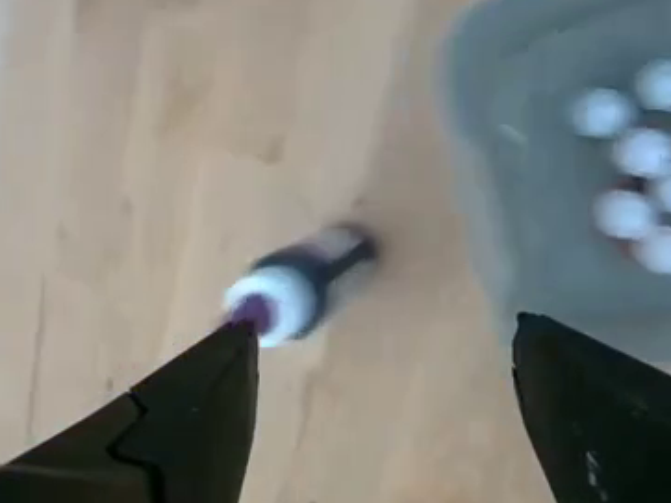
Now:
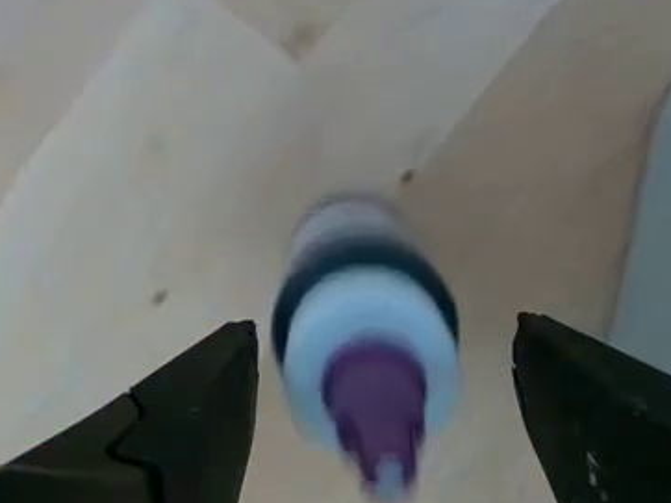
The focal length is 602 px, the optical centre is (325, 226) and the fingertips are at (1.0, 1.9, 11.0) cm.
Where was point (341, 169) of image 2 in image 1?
[318, 213]
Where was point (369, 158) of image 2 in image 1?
[329, 201]
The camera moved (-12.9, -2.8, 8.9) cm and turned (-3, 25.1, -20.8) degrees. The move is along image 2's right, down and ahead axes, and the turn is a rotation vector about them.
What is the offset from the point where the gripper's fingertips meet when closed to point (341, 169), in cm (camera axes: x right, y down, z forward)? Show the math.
Same point in image 1: (318, 213)
Lens distortion: small
Corrected for the turn = (318, 213) rotated by (3, -25.1, 20.8) degrees = (53, 125)
Shift in x = 53 - 341 = -288 px
Pixels from centre = 53 - 325 = -272 px
Depth = (focal length * move right - pixels from centre * move ahead) / shift = (602 * (-12.9) - (-272) * 8.9) / (-288) = (-7765.8 - (-2420.8)) / (-288) = -5345 / (-288) = 18.6 cm
Right of the camera = (x - centre x) * depth / focal length = (341 - 325) * 18.6 / 602 = 0.5 cm
Down from the camera = (y - centre y) * depth / focal length = (169 - 226) * 18.6 / 602 = -1.8 cm
Offset = (right, down, depth) - fingertips = (0.5, -1.8, 18.6) - (1.0, 1.9, 11.0) = (-0.5, -3.7, 7.6) cm
Would closing now pinch that exact spot? no
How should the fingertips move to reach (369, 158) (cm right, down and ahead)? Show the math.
Same point in image 1: (329, 201)
Lens distortion: small
Corrected for the turn = (329, 201) rotated by (3, -25.1, 20.8) degrees = (70, 118)
Shift in x = 70 - 369 = -299 px
Pixels from centre = 70 - 325 = -255 px
Depth = (focal length * move right - pixels from centre * move ahead) / shift = (602 * (-12.9) - (-255) * 8.9) / (-299) = (-7765.8 - (-2269.5)) / (-299) = -5496.3 / (-299) = 18.4 cm
Right of the camera = (x - centre x) * depth / focal length = (369 - 325) * 18.4 / 602 = 1.3 cm
Down from the camera = (y - centre y) * depth / focal length = (158 - 226) * 18.4 / 602 = -2.1 cm
Offset = (right, down, depth) - fingertips = (1.3, -2.1, 18.4) - (1.0, 1.9, 11.0) = (0.3, -4.0, 7.4) cm
Would closing now pinch that exact spot? no
